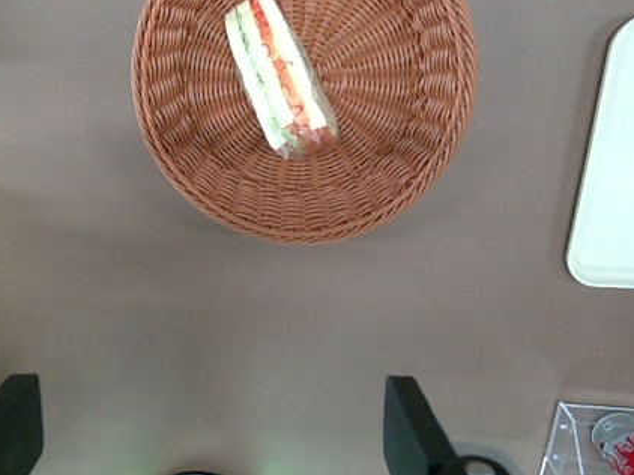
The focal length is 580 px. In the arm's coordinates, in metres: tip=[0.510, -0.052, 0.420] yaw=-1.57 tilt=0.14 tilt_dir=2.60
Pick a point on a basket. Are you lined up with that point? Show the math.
Basket: pixel (407, 152)
Going straight down, the gripper lands at: (277, 127)
Offset right in the image ~ 0.122 m
Offset up in the image ~ -0.019 m
Image right, in the arm's axes = (cos(yaw), sin(yaw)) = (cos(-1.57), sin(-1.57)) = (0.001, -1.000)
Image up, in the arm's axes = (-sin(yaw), cos(yaw)) = (1.000, 0.001)
Move = offset right * image right + offset up * image up = 0.122 * (0.001, -1.000) + (-0.019) * (1.000, 0.001) = (-0.019, -0.122) m
Target = tip + move = (0.510, -0.052) + (-0.019, -0.122) = (0.491, -0.174) m
Length of the move = sqrt((-0.019)**2 + (-0.122)**2) = 0.123 m
Lined up (within 0.02 m)? 0.123 >= 0.02, so no
